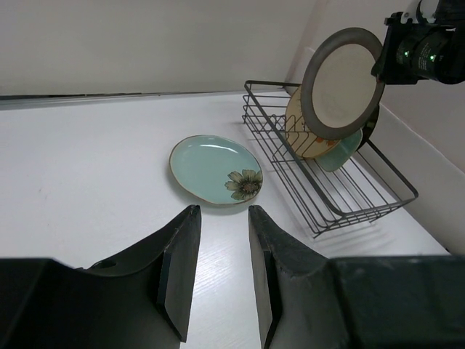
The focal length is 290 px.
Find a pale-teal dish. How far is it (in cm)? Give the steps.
Pixel: (212, 166)
Opposite edges: (170, 155), (261, 185)
Size in pixels = √((261 − 170)² + (185 − 155)²) = 96 px
Real size ≈ 19.4 cm
Depth = focal length × real size ÷ size in pixels = 290 × 19.4 ÷ 96 = 58.6 cm
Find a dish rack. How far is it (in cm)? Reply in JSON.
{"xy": [367, 189], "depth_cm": 73.2}
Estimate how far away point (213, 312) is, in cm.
40.6
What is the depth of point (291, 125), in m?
0.695
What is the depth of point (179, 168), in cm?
56.3
